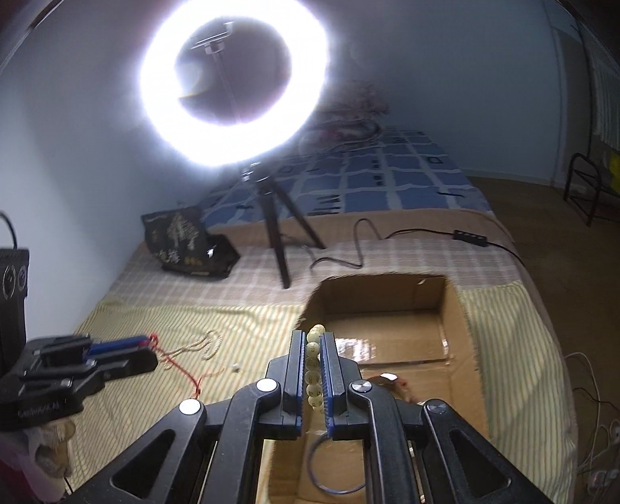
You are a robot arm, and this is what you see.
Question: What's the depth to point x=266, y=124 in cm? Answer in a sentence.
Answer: Along the camera's viewing axis, point x=266, y=124 is 29.6 cm out.

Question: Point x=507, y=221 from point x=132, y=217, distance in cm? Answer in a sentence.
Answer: The actual distance between point x=507, y=221 and point x=132, y=217 is close to 157.4 cm.

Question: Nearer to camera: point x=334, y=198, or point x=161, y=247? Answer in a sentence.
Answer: Of point x=161, y=247 and point x=334, y=198, the one nearer the lens is point x=161, y=247.

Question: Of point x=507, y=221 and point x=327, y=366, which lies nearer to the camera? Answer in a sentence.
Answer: The nearer to the camera, of point x=507, y=221 and point x=327, y=366, is point x=327, y=366.

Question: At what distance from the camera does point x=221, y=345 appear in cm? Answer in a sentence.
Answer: The photo places point x=221, y=345 at a depth of 32.3 cm.

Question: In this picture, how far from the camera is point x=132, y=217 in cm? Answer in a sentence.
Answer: Point x=132, y=217 sits 62.7 cm from the camera.

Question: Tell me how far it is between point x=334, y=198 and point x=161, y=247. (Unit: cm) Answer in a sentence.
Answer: The distance of point x=334, y=198 from point x=161, y=247 is about 45.8 cm.

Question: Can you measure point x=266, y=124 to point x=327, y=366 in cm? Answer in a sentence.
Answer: The segment joining point x=266, y=124 and point x=327, y=366 has a length of 30.5 cm.

